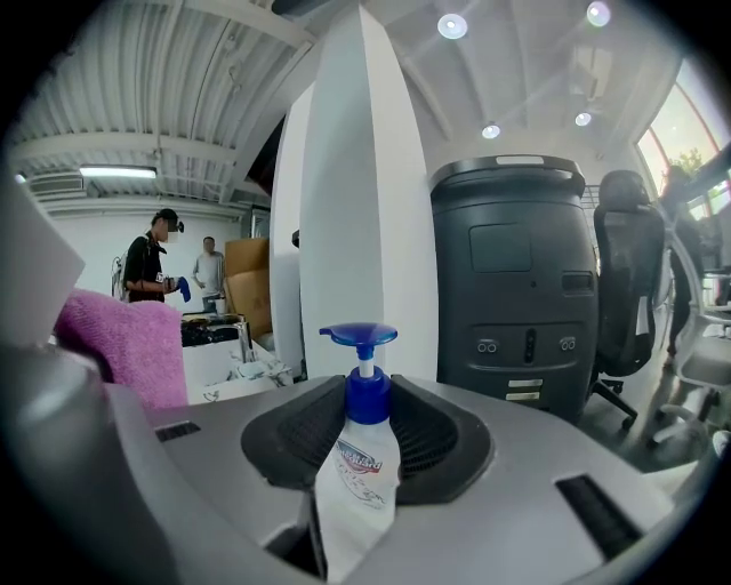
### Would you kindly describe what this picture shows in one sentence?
A wide-angle view of a bright indoor workspace shows a white bottle with a blue pump top held in front of a white pillar, with a purple cloth and two people on the left and a large dark unit and office chairs on the right.

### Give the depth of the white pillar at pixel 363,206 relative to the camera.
Roughly 23 centimetres.

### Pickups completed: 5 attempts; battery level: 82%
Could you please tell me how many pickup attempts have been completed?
5 attempts

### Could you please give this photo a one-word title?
Workshop

